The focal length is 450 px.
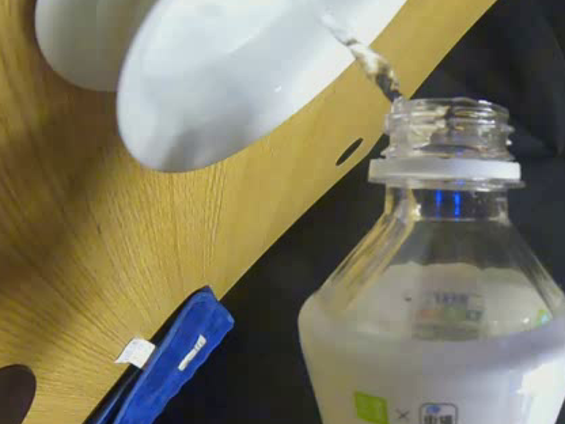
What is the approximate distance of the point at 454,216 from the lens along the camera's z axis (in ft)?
0.250

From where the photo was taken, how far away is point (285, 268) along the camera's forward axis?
2.325 feet

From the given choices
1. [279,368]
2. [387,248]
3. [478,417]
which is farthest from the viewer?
[279,368]

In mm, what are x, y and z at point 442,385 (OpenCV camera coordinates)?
(23, 29, 57)

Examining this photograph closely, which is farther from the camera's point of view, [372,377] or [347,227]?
[347,227]

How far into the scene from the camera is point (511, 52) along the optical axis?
2.570 feet

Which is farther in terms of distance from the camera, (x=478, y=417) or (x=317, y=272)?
(x=317, y=272)

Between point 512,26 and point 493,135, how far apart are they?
3.063 feet

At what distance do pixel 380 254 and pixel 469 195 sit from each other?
21 millimetres

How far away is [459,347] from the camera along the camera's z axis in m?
0.058

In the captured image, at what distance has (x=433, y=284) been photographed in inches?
2.67

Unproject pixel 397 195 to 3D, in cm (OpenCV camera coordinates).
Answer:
(2.2, -0.4, 8.2)

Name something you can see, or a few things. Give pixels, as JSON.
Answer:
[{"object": "water bottle", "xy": [436, 401]}, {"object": "teacup", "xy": [272, 21]}]

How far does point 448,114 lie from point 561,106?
911mm

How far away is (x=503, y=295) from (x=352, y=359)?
2.8cm

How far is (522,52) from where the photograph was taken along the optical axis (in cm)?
77.6

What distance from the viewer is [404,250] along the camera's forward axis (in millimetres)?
76

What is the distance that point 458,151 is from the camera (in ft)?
0.249
